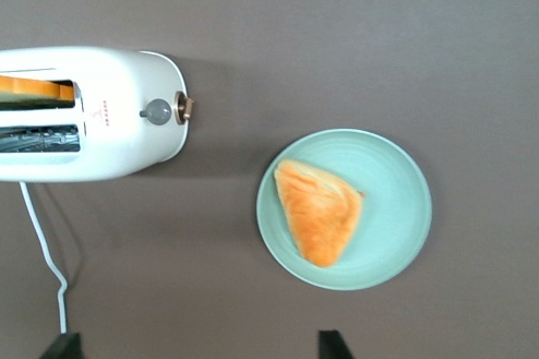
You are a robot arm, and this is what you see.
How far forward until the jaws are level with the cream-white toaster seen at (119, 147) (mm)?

246

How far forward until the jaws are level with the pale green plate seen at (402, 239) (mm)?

343

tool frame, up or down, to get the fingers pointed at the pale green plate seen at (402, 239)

down

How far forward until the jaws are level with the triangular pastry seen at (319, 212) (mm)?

325

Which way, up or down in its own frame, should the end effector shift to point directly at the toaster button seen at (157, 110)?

up

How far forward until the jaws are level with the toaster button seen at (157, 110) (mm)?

246

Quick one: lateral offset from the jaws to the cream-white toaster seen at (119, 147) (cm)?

9.5 left

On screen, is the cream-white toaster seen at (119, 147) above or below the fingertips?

above

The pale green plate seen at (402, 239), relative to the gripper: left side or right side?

right

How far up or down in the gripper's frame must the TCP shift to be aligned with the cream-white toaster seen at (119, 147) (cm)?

5.8 up

